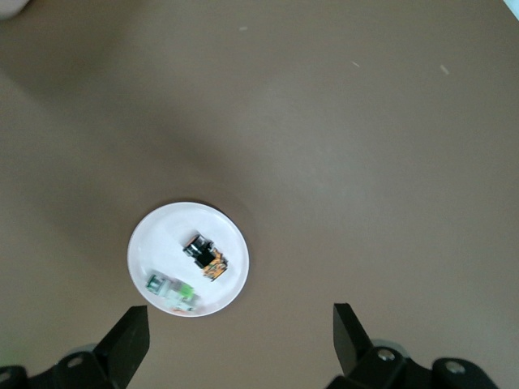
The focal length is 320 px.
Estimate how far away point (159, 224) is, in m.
0.47
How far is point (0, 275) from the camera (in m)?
0.50
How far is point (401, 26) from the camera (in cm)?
43.8
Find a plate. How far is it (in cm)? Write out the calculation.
Pixel: (159, 238)
Opposite edges: (127, 259), (248, 259)
Size in the image = 248 - 127 = 121 px
Physical size: about 18.3 cm
Depth = focal length * physical size / size in the image = 320 * 18.3 / 121 = 48.4 cm
